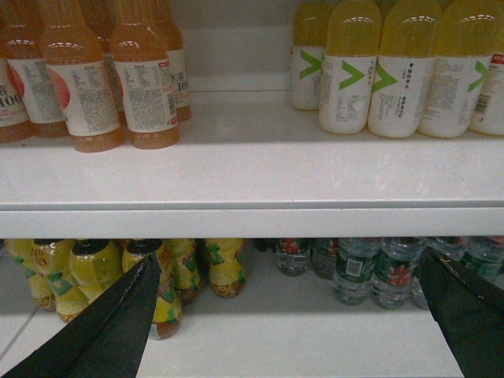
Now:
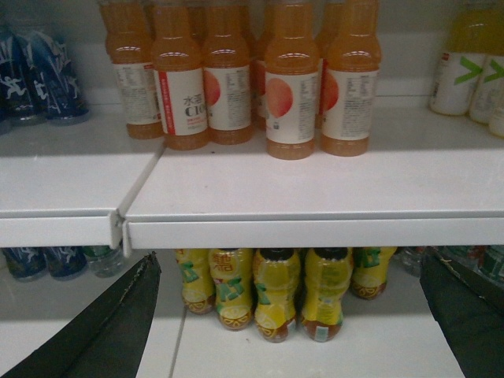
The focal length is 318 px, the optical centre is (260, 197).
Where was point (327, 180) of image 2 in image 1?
[100, 173]
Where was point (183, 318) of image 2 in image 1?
[32, 314]
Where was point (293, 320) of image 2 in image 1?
hidden
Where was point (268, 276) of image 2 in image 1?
[77, 270]
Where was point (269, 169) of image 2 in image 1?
[57, 162]
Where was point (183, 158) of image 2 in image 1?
out of view
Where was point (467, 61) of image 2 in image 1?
[306, 55]
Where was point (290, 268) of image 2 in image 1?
[96, 263]
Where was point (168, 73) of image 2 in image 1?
out of view
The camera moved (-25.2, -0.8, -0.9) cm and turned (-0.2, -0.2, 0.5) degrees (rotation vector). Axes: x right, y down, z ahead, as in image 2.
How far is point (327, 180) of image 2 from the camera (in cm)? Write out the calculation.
In image 1: (100, 173)
Lens distortion: small
Corrected for the turn = (100, 173) rotated by (0.2, 0.2, -0.5) degrees = (101, 173)
Disparity in x = 101 - 327 = -226 px
Pixels from centre = 101 - 260 = -159 px
Depth = (focal length * move right - pixels from centre * move ahead) / disparity = (318 * (-25.2) - (-159) * (-0.9)) / (-226) = (-8013.6 - 143.1) / (-226) = -8156.7 / (-226) = 36.1 cm
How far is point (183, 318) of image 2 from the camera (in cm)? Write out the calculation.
In image 1: (32, 314)
Lens distortion: small
Corrected for the turn = (32, 314) rotated by (0.2, 0.2, -0.5) degrees = (35, 314)
Disparity in x = 35 - 183 = -148 px
Pixels from centre = 35 - 260 = -225 px
Depth = (focal length * move right - pixels from centre * move ahead) / disparity = (318 * (-25.2) - (-225) * (-0.9)) / (-148) = (-8013.6 - 202.5) / (-148) = -8216.1 / (-148) = 55.5 cm
